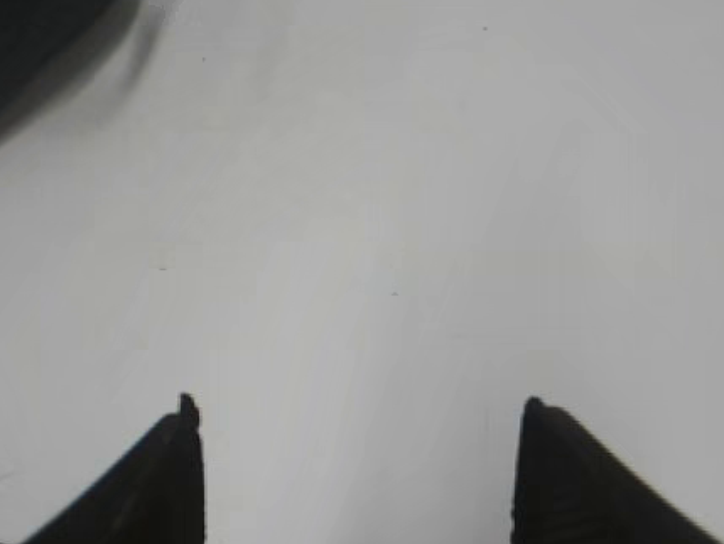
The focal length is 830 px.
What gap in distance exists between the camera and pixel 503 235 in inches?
16.73

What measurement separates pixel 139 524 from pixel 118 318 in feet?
1.039

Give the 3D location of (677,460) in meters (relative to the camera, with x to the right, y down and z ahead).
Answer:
(0.136, 0.081, 0.355)

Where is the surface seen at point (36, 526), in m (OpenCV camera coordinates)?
(-0.131, 0.103, 0.335)

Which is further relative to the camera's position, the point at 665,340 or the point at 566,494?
the point at 665,340

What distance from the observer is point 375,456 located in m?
0.354

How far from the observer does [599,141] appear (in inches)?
18.26

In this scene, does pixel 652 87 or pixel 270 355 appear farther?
pixel 652 87

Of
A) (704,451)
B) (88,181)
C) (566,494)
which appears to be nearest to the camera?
(566,494)

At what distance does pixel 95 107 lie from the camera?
1.552 feet

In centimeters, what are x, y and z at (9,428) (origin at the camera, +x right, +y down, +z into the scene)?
(-15.2, 6.7, 35.9)

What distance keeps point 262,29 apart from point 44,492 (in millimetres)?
303

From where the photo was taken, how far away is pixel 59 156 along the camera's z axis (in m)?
0.451

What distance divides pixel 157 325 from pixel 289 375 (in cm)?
6.8

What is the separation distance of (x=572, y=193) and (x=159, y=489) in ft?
1.239

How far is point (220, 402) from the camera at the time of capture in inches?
14.49

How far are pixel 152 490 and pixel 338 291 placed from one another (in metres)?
0.311

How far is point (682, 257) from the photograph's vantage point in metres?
0.417

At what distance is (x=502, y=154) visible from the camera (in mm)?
457

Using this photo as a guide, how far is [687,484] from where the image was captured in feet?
1.144

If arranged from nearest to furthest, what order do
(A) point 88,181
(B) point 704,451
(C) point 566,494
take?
(C) point 566,494 < (B) point 704,451 < (A) point 88,181

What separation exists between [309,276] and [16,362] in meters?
0.140

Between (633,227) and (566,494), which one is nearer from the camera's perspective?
(566,494)
